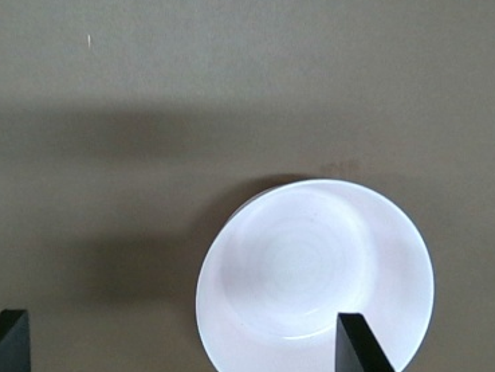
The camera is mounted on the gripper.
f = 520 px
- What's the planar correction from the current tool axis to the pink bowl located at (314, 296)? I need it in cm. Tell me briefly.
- It's 6.6 cm right and 4.8 cm down.
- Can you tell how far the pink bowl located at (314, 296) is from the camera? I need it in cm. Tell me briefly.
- It's roughly 29.9 cm from the lens.
